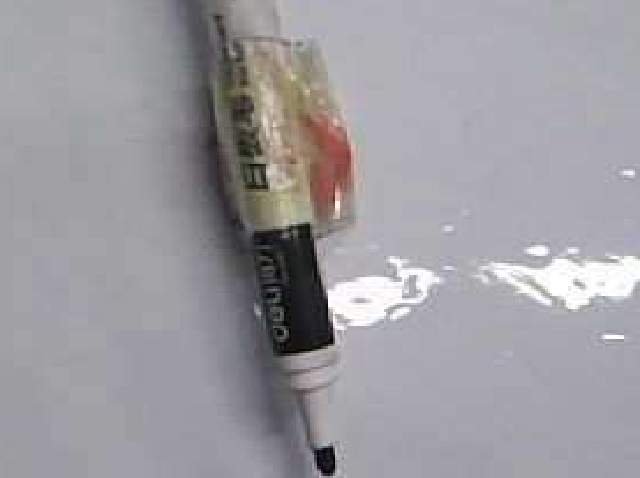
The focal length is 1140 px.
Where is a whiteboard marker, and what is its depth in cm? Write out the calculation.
Position in the image: (269, 174)
Endpoints: (227, 170), (300, 157)
Size in the image = sqrt((300 - 227)^2 + (170 - 157)^2) = 74 px
Physical size ≈ 1.6 cm
Depth = focal length * physical size / size in the image = 1140 * 1.6 / 74 = 24.6 cm
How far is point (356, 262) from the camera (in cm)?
27.0
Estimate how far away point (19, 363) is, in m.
0.26
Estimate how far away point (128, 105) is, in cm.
26.4
